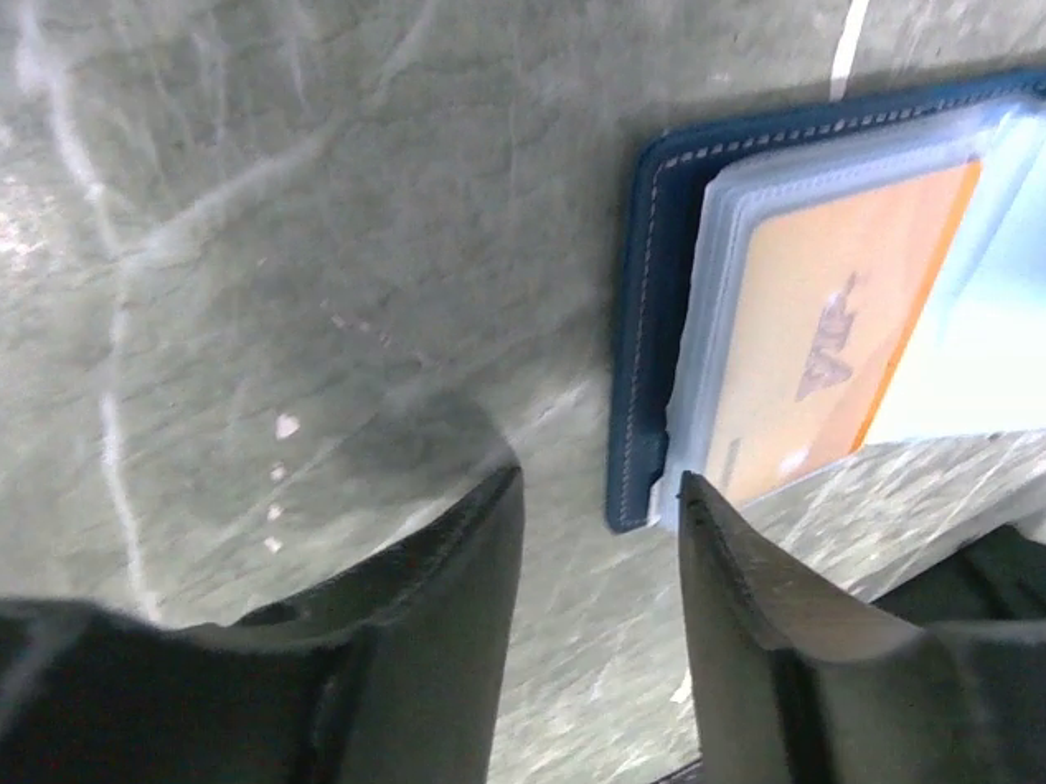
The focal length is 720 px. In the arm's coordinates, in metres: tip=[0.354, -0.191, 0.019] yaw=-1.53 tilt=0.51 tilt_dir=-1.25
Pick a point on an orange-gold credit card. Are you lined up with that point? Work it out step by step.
Orange-gold credit card: pixel (847, 256)
Spot straight below the gripper: (579, 453)
Gap right in the picture ≈ 0.048 m
Gap up in the picture ≈ 0.045 m
Picture right, in the arm's axes = (cos(yaw), sin(yaw)) = (cos(-1.53), sin(-1.53)) = (0.041, -0.999)
Picture up, in the arm's axes = (-sin(yaw), cos(yaw)) = (0.999, 0.041)
Move = gap right × picture right + gap up × picture up = 0.048 × (0.041, -0.999) + 0.045 × (0.999, 0.041) = (0.047, -0.046) m
Goal = tip + move = (0.354, -0.191) + (0.047, -0.046) = (0.401, -0.237) m
Distance to move = √(0.047² + (-0.046)²) = 0.066 m
Lined up (within 0.02 m)? 0.066 ≥ 0.02, so no
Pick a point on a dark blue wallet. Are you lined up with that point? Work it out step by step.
Dark blue wallet: pixel (690, 152)
Spot straight below the gripper: (579, 453)
Gap right in the picture ≈ 0.017 m
Gap up in the picture ≈ 0.068 m
Picture right, in the arm's axes = (cos(yaw), sin(yaw)) = (cos(-1.53), sin(-1.53)) = (0.041, -0.999)
Picture up, in the arm's axes = (-sin(yaw), cos(yaw)) = (0.999, 0.041)
Move = gap right × picture right + gap up × picture up = 0.017 × (0.041, -0.999) + 0.068 × (0.999, 0.041) = (0.069, -0.014) m
Goal = tip + move = (0.354, -0.191) + (0.069, -0.014) = (0.423, -0.205) m
Distance to move = √(0.069² + (-0.014)²) = 0.070 m
Lined up (within 0.02 m)? 0.070 ≥ 0.02, so no
